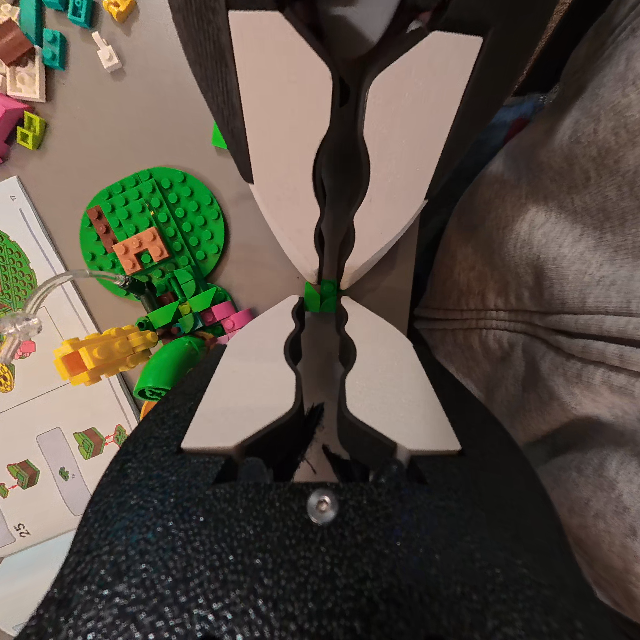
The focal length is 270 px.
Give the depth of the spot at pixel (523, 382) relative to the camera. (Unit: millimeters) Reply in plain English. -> The camera sees the spot at pixel (523, 382) at a depth of 147mm.
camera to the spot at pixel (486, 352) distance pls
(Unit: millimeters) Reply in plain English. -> Measured from the camera, the spot at pixel (486, 352) is 184mm away.
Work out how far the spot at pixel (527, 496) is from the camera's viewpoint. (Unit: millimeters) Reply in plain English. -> Along the camera's viewing axis, the spot at pixel (527, 496) is 55mm out.
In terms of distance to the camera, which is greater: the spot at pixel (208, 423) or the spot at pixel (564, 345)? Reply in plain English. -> When the spot at pixel (208, 423) and the spot at pixel (564, 345) are compared by camera distance, the farther is the spot at pixel (564, 345).
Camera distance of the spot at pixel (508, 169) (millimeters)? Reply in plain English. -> The camera is separated from the spot at pixel (508, 169) by 170mm.
